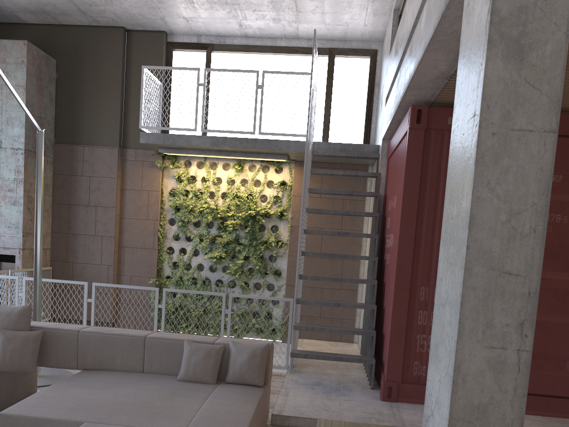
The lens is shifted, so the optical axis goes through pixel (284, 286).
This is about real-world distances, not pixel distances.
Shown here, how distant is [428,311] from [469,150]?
10.2ft

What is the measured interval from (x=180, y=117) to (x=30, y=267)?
11.7 feet

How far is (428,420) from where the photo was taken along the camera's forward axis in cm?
263

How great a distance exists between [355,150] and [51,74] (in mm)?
5297

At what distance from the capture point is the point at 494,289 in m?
2.18

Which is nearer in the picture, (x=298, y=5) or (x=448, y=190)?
(x=448, y=190)

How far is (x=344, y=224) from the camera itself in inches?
321

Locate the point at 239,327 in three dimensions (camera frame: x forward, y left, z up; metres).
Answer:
(8.57, 0.80, -0.72)

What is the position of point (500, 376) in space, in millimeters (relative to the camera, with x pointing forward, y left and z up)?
(2204, -977, -406)

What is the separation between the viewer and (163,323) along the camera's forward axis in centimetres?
646

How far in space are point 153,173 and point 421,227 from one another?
5.16 meters

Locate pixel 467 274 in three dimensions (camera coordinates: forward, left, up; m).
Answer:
(2.18, -0.82, 0.06)

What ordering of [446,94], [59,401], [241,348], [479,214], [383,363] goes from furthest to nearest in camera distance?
[383,363], [446,94], [241,348], [59,401], [479,214]

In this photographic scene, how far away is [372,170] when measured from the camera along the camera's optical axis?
8.04m

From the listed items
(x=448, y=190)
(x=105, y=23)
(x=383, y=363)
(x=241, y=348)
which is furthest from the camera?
(x=105, y=23)

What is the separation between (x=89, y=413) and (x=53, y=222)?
618 centimetres

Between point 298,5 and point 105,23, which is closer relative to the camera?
point 298,5

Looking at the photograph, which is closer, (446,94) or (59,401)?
(59,401)

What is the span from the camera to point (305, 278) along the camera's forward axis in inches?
242

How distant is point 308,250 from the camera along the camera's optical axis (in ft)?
27.0

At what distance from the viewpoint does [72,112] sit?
27.4 feet

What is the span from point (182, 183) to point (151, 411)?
5760 millimetres

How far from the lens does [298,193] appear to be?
322 inches
